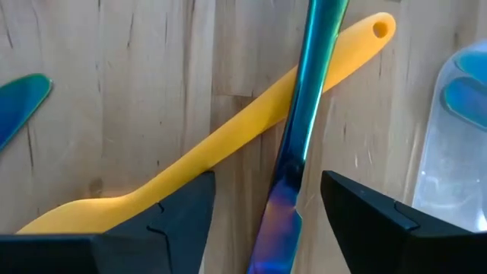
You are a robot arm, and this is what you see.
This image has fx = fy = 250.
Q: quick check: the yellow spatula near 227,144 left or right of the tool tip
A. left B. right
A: A
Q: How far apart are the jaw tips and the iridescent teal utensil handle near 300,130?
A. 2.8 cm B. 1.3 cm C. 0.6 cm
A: A
